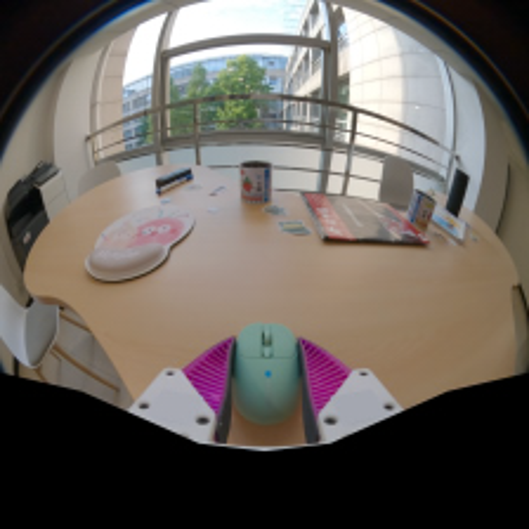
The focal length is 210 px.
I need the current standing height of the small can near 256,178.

8cm

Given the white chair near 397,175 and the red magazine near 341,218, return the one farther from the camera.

the white chair

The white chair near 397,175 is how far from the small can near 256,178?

136cm

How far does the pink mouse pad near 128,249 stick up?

2cm

